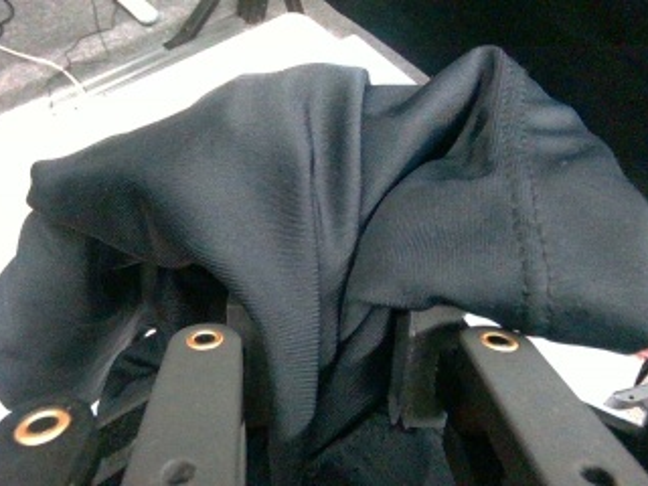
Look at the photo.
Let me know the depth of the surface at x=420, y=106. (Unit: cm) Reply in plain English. The camera sees the surface at x=420, y=106 at a depth of 9.5cm.
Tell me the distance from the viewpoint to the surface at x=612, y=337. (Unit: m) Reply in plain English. In camera coordinates, the surface at x=612, y=337 has a depth of 0.083m.
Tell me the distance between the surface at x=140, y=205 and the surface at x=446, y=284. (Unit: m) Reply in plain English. The straight-line distance between the surface at x=140, y=205 and the surface at x=446, y=284 is 0.061m.
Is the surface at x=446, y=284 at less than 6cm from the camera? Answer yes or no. no
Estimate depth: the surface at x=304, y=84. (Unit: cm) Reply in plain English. Measured from the camera, the surface at x=304, y=84 is 9.3cm away.
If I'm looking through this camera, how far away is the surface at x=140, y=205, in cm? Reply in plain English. Relative to the camera, the surface at x=140, y=205 sits at a depth of 8.6cm.
